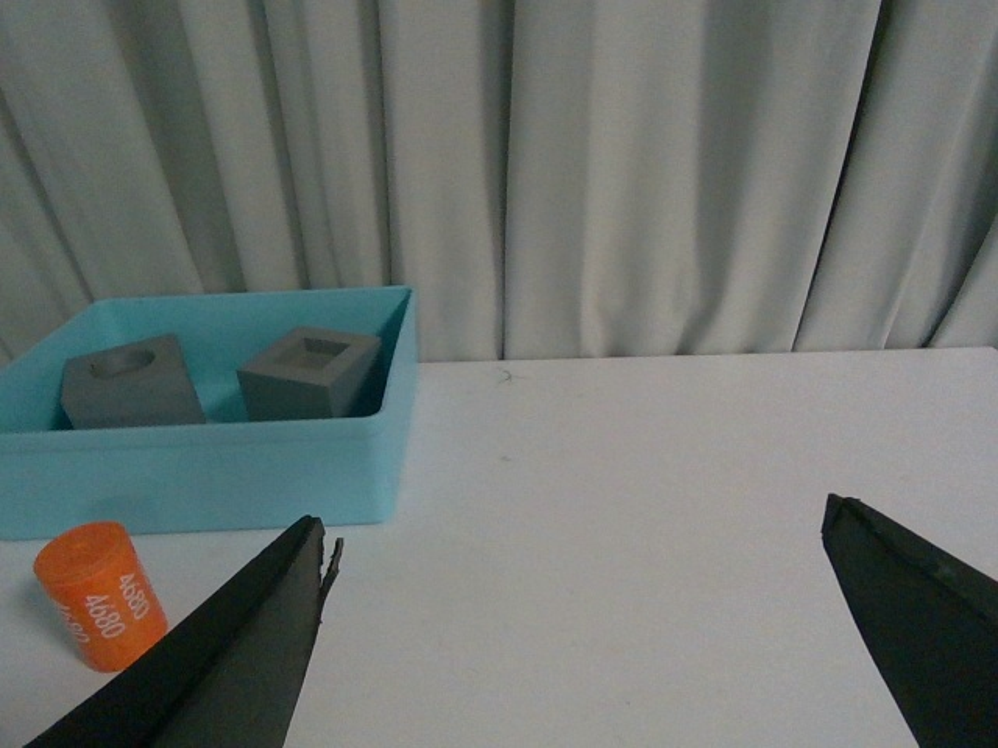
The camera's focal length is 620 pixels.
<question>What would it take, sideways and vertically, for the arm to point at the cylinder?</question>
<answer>Adjust 9.0 in left and 8.0 in down.</answer>
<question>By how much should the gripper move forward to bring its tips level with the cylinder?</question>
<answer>Estimated 6.3 in.</answer>
